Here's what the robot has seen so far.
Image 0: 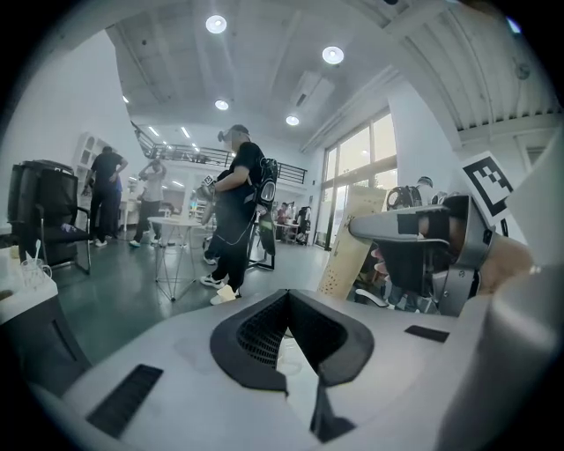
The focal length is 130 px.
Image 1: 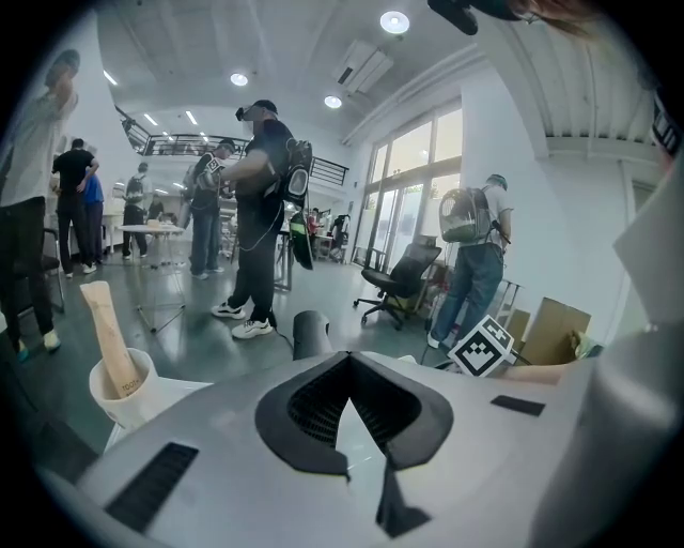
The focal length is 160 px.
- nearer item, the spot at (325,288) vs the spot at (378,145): the spot at (325,288)
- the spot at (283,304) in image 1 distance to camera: 1.59 m
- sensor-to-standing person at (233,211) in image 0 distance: 0.94 m
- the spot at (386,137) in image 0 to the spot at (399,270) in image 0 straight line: 4.23 m
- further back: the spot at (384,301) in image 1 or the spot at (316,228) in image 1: the spot at (316,228) in image 1
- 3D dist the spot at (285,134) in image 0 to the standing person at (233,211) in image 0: 6.21 m
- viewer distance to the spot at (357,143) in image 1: 5.01 m
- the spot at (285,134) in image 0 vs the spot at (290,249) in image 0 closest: the spot at (290,249) in image 0
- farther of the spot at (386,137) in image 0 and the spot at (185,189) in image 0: the spot at (185,189) in image 0
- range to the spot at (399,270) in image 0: 0.13 m
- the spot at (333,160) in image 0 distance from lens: 4.88 m
